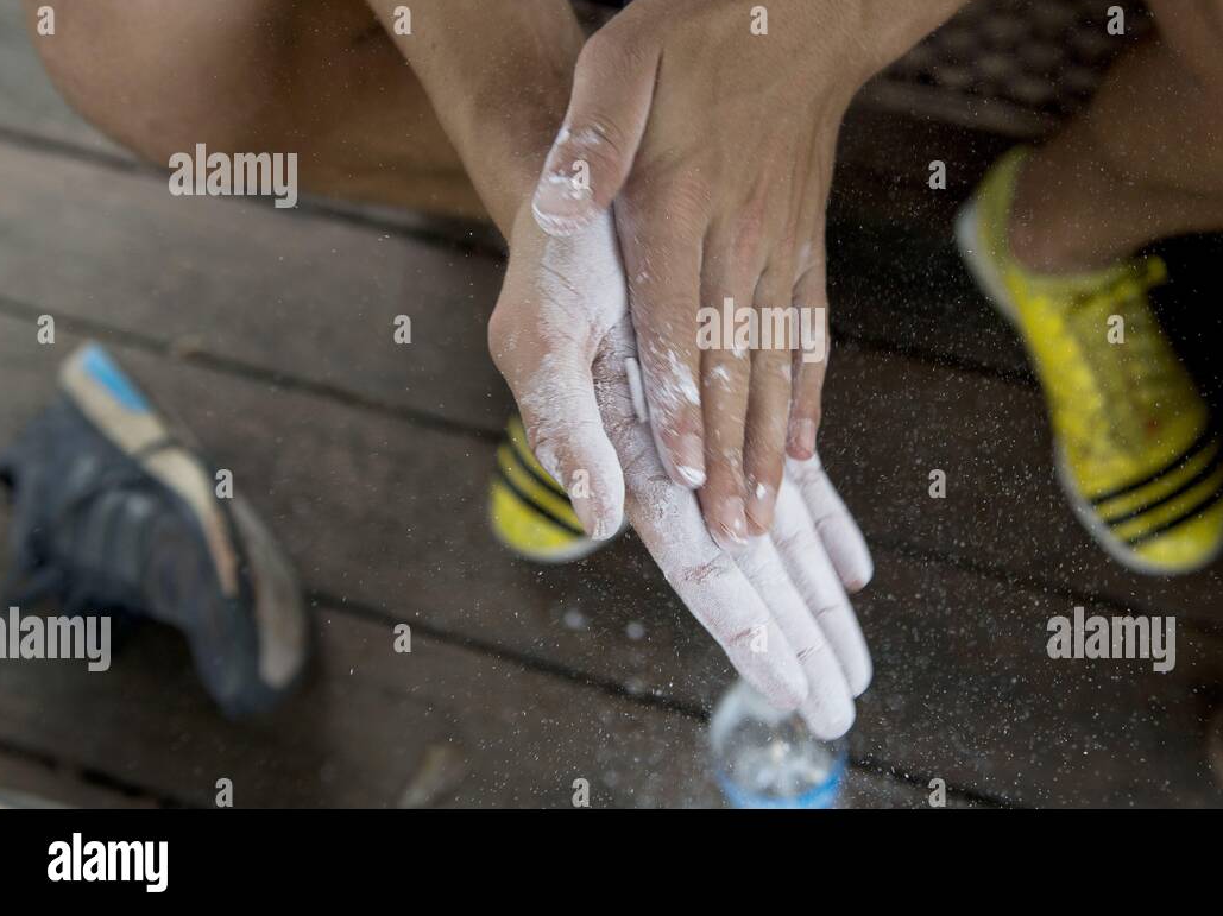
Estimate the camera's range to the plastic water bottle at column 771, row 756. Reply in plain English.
From where the picture was taken, the plastic water bottle at column 771, row 756 is about 85.6 cm away.
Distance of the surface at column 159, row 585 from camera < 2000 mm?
yes
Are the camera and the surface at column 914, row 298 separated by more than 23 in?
yes
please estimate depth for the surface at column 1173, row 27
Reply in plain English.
The distance from the camera to the surface at column 1173, row 27 is 81.5 cm.
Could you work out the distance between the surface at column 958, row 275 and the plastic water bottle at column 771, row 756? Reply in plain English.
The real-world distance between the surface at column 958, row 275 and the plastic water bottle at column 771, row 756 is approximately 24.7 cm.
